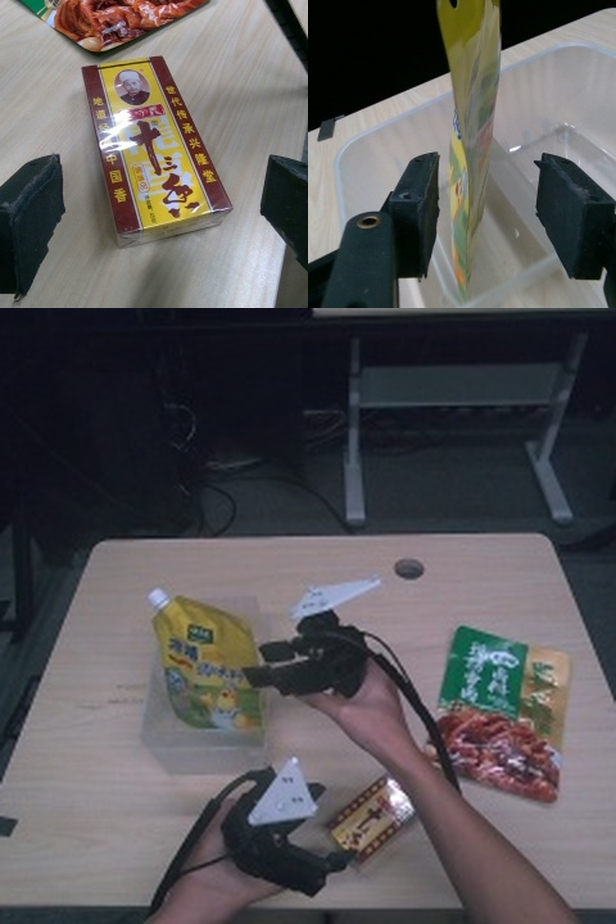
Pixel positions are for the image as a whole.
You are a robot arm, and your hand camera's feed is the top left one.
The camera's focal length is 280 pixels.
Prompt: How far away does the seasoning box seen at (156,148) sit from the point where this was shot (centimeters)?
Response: 15.4

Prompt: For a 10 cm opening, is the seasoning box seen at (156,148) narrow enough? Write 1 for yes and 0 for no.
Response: 1

